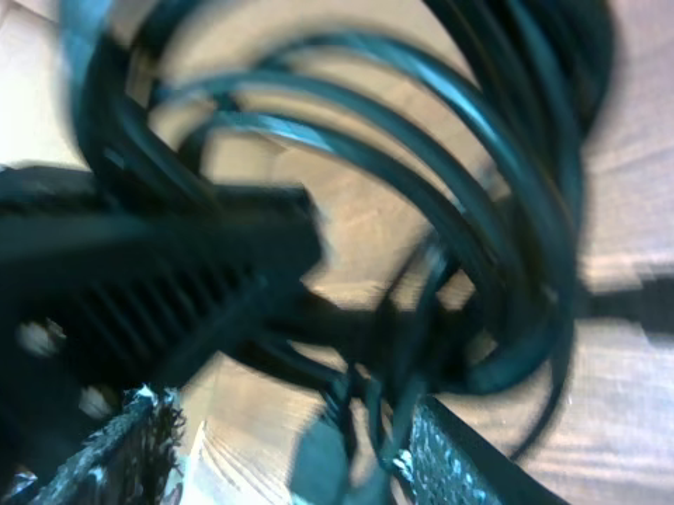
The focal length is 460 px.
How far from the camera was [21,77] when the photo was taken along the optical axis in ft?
2.767

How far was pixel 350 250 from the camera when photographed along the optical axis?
2.508 feet

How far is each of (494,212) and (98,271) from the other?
7.4 centimetres

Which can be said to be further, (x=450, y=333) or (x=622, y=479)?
(x=622, y=479)

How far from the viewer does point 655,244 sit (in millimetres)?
410

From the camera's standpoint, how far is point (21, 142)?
32.92 inches

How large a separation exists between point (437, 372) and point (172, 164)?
7.4cm

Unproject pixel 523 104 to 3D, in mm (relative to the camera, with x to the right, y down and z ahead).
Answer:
(29, -24, 75)

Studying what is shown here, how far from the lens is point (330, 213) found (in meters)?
0.854

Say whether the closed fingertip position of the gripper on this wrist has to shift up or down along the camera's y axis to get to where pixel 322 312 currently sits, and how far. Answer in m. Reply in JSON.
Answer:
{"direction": "up", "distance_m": 0.020}

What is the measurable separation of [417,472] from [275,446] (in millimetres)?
721

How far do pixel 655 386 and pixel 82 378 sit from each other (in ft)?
1.383

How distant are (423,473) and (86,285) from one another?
7.3 centimetres

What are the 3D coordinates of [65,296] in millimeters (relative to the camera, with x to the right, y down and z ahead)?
(-52, 8, 83)

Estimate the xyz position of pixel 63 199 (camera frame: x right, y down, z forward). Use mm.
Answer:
(-62, -12, 98)

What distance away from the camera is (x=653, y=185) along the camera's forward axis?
0.426 metres

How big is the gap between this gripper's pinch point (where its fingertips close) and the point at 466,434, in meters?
0.035

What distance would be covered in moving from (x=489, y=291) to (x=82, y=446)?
0.308 ft

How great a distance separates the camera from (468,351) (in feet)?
0.336

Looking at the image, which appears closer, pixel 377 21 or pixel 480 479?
pixel 480 479

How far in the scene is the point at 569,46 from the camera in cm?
7.0

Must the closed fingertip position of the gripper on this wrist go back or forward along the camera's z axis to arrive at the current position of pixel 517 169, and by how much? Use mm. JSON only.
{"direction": "back", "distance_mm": 17}

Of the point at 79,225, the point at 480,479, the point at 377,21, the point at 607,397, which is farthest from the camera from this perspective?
the point at 377,21

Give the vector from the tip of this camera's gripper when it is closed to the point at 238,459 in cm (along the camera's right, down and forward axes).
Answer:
(-17.5, 34.7, 73.1)

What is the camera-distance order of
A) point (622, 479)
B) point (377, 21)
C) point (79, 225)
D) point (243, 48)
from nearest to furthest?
point (79, 225), point (622, 479), point (377, 21), point (243, 48)

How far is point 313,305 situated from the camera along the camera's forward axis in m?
0.111
